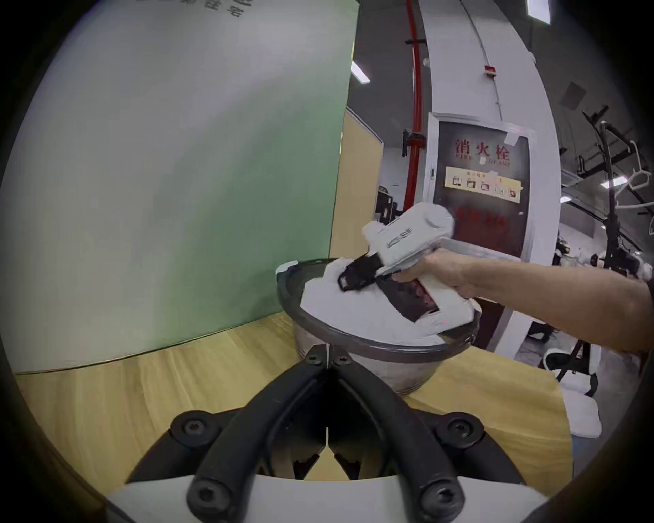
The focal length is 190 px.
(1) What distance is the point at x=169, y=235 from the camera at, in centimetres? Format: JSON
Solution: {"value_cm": 26}
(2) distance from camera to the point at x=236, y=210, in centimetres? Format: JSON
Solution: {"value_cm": 35}
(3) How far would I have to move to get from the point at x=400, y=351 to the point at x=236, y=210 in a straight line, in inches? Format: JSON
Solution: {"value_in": 14}
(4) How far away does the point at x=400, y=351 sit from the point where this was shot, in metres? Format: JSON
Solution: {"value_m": 0.18}
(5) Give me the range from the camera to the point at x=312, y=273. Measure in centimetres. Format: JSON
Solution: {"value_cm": 43}
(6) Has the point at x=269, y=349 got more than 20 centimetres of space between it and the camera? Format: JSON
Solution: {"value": true}
